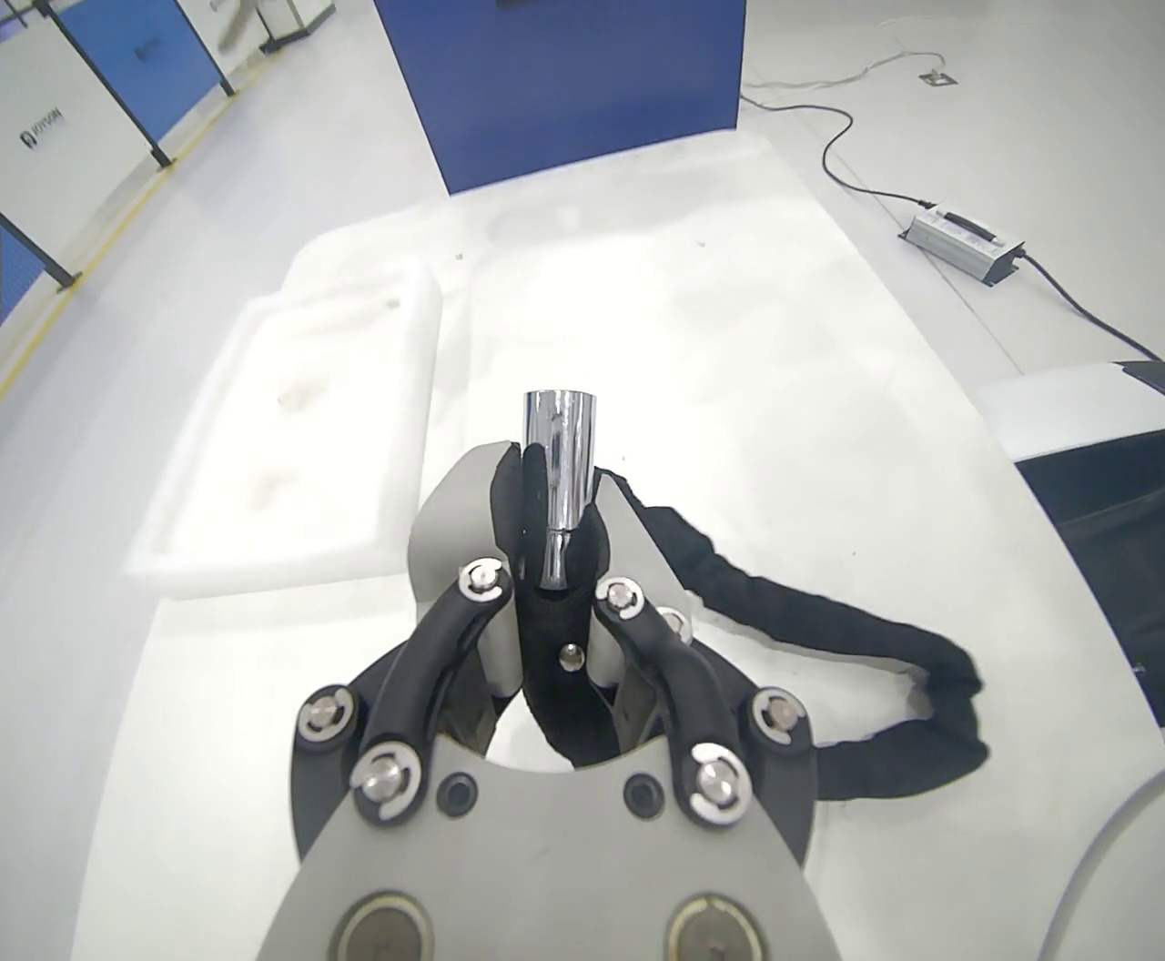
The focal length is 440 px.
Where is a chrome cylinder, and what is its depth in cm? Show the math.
Location: (560, 459)
Edges: (559, 389), (559, 588)
Span in the image = 588 - 389 = 199 px
True span ≈ 4.9 cm
Depth = focal length × true span / span in the image = 440 × 4.9 / 199 = 10.8 cm
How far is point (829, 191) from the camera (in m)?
1.373
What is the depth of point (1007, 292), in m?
1.037
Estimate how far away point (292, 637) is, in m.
0.284
